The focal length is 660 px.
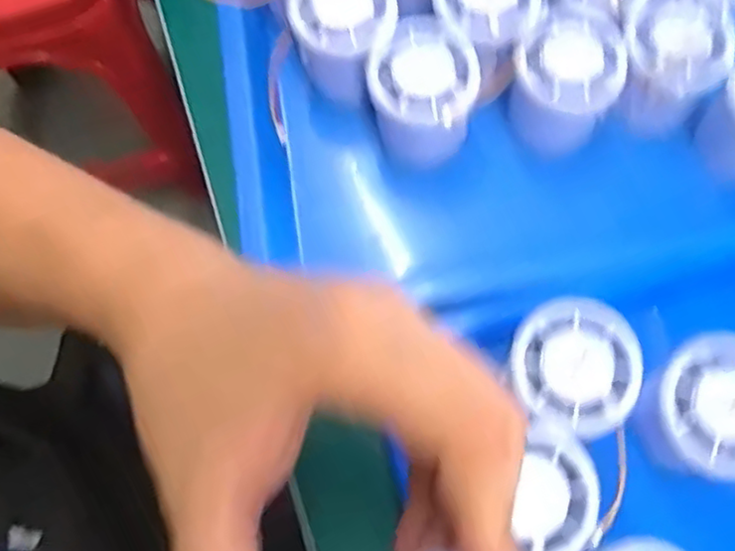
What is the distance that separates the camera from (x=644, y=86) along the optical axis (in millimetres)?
335

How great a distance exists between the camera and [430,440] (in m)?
0.161

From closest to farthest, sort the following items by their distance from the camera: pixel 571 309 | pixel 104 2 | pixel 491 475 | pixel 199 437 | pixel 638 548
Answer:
pixel 491 475, pixel 199 437, pixel 638 548, pixel 571 309, pixel 104 2

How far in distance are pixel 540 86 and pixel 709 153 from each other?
110 millimetres

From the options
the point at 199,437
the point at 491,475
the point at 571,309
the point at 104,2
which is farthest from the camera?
the point at 104,2

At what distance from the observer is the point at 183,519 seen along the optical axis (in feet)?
0.570

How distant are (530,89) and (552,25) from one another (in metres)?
0.037

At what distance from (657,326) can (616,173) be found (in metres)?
0.089

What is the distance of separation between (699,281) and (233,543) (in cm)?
28.4

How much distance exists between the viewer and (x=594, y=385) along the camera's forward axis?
278 mm

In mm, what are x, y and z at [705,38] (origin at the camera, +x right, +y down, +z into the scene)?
(172, -121, 324)

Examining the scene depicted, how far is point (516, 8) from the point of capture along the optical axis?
33.7 centimetres

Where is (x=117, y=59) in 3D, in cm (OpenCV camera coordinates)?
(-30.9, -27.0, 84.9)

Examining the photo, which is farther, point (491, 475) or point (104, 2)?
point (104, 2)

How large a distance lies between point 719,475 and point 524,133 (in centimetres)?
20.2

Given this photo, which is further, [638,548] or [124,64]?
[124,64]

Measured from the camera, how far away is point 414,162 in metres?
0.379

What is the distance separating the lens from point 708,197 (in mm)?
352

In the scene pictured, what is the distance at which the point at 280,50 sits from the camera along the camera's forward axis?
0.361m

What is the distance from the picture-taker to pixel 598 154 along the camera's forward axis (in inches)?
14.45

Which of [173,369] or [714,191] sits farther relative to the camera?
[714,191]

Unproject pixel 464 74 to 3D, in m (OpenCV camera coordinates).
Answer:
(0.049, -0.102, 0.332)

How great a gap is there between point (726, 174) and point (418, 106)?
0.176 metres
